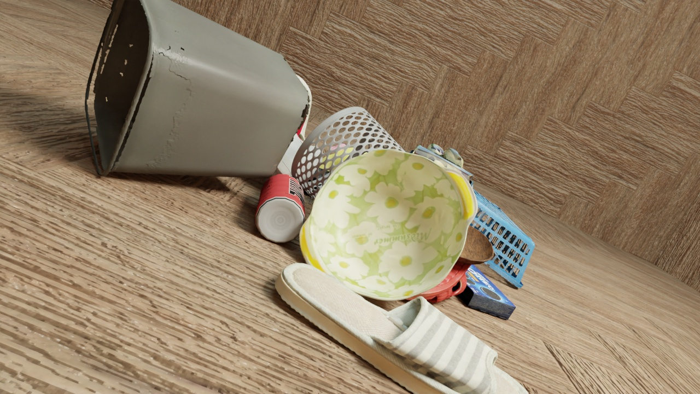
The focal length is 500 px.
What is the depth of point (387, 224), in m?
0.597
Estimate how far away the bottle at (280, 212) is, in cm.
70.0
